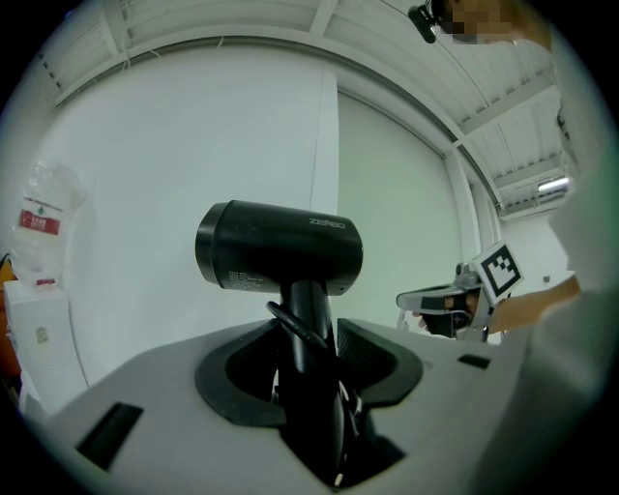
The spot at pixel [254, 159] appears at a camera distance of 16.6 inches.
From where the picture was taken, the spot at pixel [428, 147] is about 45.4 inches away.
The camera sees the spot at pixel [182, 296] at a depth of 12.5 inches.
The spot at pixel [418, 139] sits 43.3 inches from the camera.
